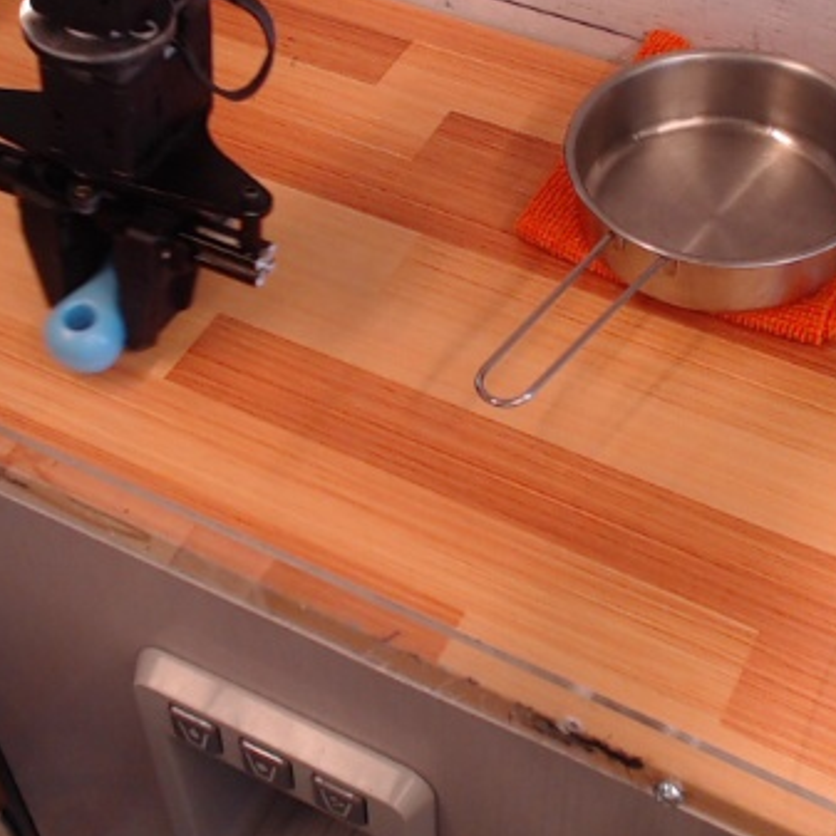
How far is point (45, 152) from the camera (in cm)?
43.0
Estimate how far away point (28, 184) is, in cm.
43.9
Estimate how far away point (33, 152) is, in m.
0.44
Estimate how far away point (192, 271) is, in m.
0.47
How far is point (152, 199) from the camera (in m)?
0.43
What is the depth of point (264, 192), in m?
0.42
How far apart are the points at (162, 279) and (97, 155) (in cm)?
4.1
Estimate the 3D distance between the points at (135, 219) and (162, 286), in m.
0.02
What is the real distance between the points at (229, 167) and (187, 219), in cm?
2.1
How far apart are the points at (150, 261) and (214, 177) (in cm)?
3.2
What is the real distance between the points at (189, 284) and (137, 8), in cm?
10.5
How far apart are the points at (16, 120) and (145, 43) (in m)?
0.06
